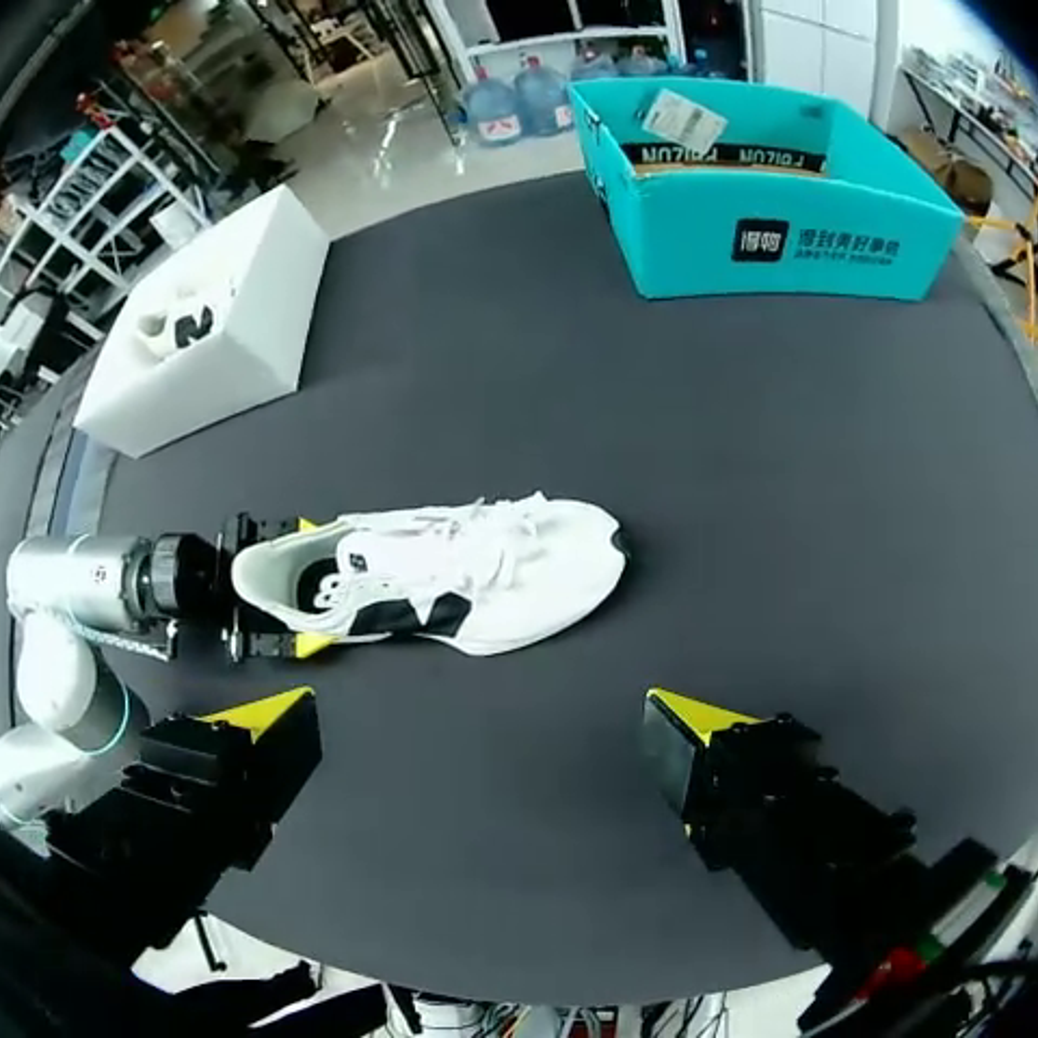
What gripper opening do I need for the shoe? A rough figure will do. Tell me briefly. Around 10 centimetres across.
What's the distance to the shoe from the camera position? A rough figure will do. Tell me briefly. 30 centimetres, roughly.
